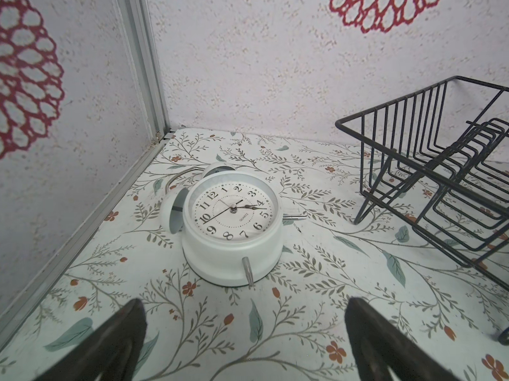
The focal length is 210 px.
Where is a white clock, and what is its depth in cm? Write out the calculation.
Location: (227, 213)
Opposite edges: (183, 251), (272, 189)
Size in pixels = √((272 − 183)² + (251 − 189)²) = 108 px
Physical size ≈ 11.1 cm
Distance from the camera = focal length × physical size / size in pixels = 210 × 11.1 / 108 = 21.6 cm
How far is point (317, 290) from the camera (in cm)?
21.2
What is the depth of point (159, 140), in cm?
45.2
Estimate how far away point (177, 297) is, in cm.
20.2
